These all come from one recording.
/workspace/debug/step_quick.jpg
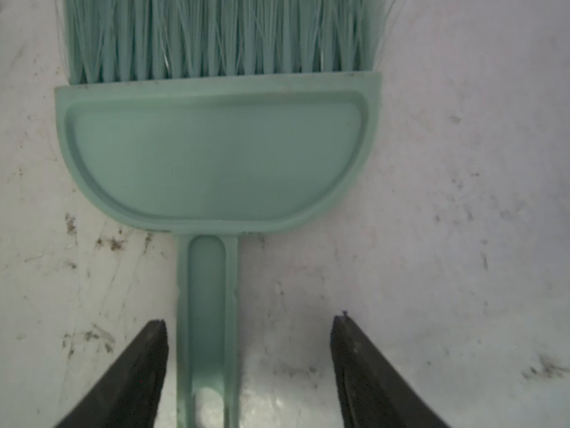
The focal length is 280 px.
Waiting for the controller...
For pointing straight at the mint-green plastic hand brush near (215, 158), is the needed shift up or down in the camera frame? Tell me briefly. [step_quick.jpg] Needs to go up.
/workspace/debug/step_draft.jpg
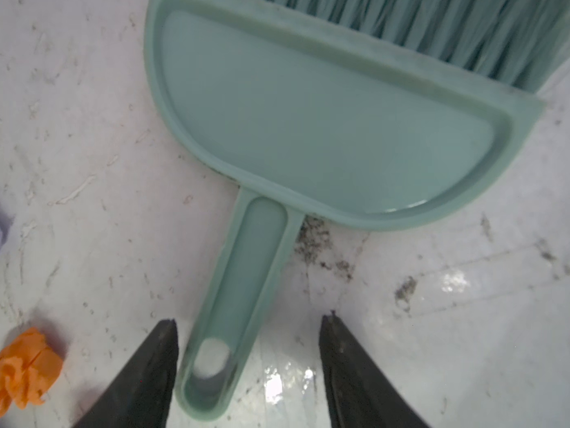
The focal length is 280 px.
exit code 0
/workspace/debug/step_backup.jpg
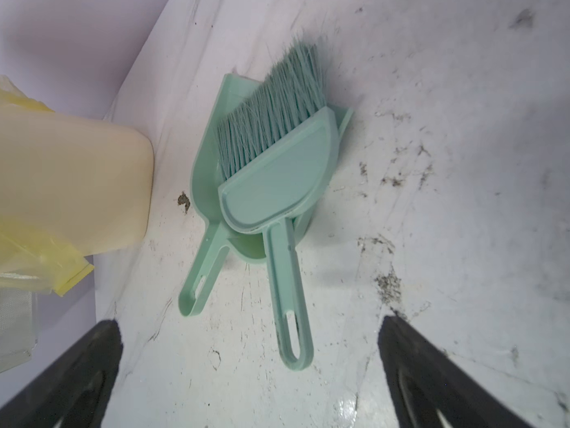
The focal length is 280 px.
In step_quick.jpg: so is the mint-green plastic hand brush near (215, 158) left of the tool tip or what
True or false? True.
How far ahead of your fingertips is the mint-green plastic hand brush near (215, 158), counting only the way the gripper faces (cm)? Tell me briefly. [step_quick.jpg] About 3.6 cm, forward only.
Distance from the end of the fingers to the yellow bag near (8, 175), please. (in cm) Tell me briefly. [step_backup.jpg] I estimate 34.6 cm.
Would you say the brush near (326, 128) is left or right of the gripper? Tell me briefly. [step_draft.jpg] I'm going with right.
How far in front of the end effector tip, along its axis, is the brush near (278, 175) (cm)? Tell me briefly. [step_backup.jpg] Around 12.0 cm forward.
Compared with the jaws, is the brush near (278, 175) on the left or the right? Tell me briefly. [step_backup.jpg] right
